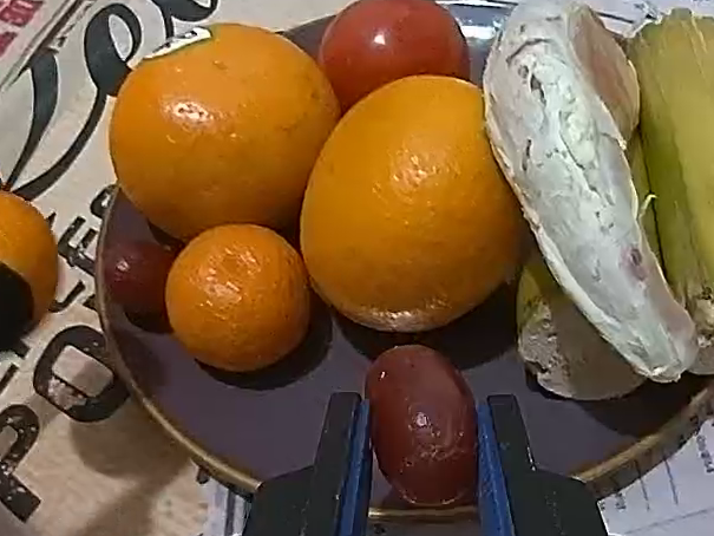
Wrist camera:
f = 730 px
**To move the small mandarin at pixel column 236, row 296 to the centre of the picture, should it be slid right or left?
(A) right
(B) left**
A

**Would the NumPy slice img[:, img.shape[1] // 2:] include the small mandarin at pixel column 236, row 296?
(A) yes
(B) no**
B

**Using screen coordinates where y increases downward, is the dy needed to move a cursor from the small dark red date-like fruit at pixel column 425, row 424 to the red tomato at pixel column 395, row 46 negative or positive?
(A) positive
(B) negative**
B

